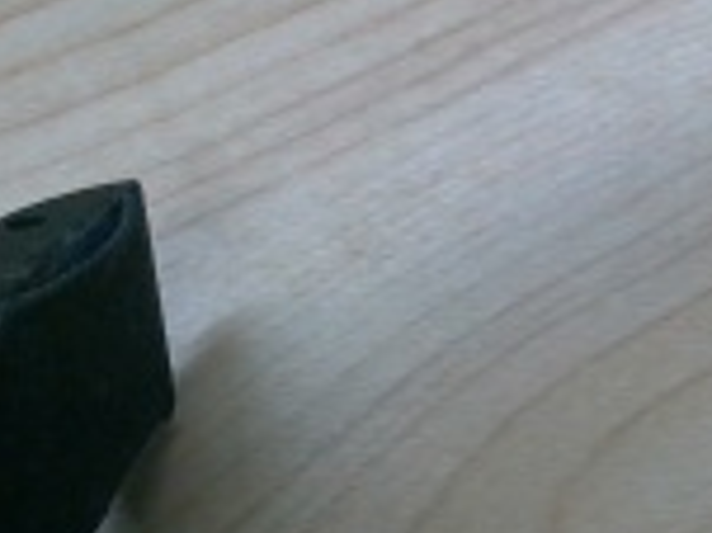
Looking at this photo, what's the depth of the surface at (110, 464)? I need it in cm. Just the number. -> 8.4
Could you tell me how far apart the surface at (110, 464) and the surface at (356, 351) really are? I need it in cm. Just the number. -> 2.6
The surface at (412, 356) closer than 20 centimeters to the lens? Yes or no? -> yes
